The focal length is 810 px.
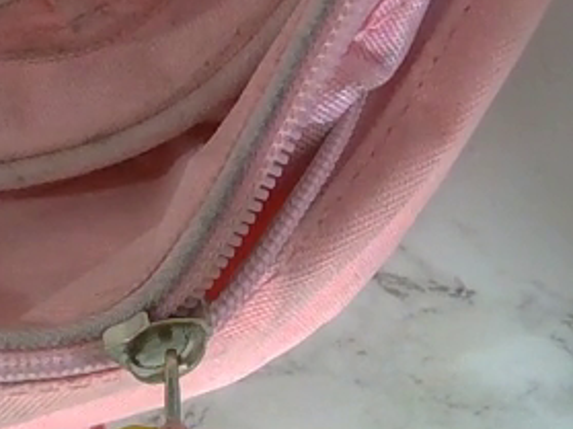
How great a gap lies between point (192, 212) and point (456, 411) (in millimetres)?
104

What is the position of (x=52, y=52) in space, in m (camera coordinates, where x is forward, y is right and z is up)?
(0.138, -0.041, 0.029)

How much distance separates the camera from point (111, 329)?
10.9cm

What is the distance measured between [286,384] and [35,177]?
0.291 feet

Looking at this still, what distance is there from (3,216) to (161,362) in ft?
0.176

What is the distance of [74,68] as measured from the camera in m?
0.137

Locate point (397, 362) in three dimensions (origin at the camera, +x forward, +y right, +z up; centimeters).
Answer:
(19.3, 2.5, -3.4)

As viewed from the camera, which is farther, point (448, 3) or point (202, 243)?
point (448, 3)

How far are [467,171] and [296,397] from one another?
2.62 inches

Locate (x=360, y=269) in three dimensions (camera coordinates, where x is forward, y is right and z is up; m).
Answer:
(0.134, 0.011, -0.009)

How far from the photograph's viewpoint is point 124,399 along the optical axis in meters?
0.121

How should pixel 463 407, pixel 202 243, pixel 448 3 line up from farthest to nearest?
pixel 463 407 > pixel 448 3 > pixel 202 243

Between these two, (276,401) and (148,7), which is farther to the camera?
(276,401)

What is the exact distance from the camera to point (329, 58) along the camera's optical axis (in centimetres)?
10.3

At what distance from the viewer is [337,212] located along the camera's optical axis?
4.93 inches

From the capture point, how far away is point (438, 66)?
0.437ft

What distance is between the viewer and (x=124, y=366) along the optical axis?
0.365 ft

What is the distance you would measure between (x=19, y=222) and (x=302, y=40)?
2.75 inches

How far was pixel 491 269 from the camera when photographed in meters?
0.189

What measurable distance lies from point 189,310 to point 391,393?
9.3 centimetres

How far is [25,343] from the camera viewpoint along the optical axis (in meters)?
0.111

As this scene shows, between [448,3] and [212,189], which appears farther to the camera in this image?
[448,3]

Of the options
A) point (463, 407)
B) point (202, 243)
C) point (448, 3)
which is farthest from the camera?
point (463, 407)
